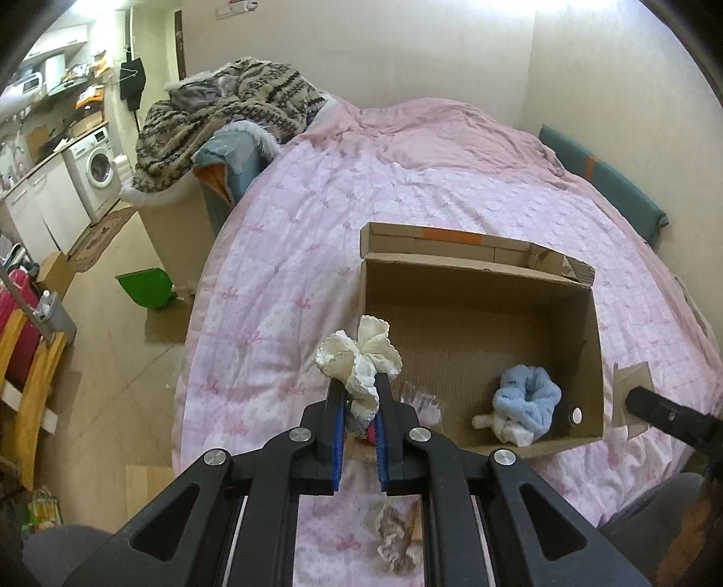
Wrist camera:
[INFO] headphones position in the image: not in the image
[INFO] camera-to-spot at pixel (443, 230) distance: 17 inches
[INFO] further back: the spot at pixel (189, 190) or the spot at pixel (424, 71): the spot at pixel (424, 71)
